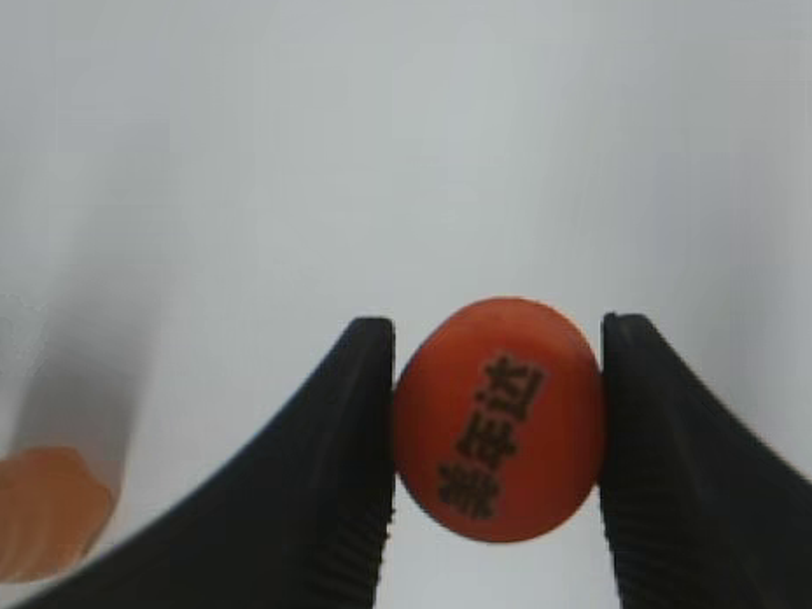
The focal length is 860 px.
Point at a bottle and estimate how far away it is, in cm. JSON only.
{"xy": [25, 517], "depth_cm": 38.3}
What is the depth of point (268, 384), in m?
0.44
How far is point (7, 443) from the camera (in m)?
0.45
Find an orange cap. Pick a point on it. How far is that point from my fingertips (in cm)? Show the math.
Where the fingertips would meet: pixel (501, 384), depth ≈ 12.1 cm
Orange cap: pixel (497, 422), depth ≈ 10.9 cm
Ahead = object depth − fingertip depth = 10.9 − 12.1 = -1.2 cm
Right of the fingertips ≈ 0.0 cm
Down from the fingertips ≈ 0.2 cm
Total distance = √(ahead² + right² + down²) = √((-1.2)² + 0.0² + 0.2²) = 1.2 cm
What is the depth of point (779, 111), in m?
0.46
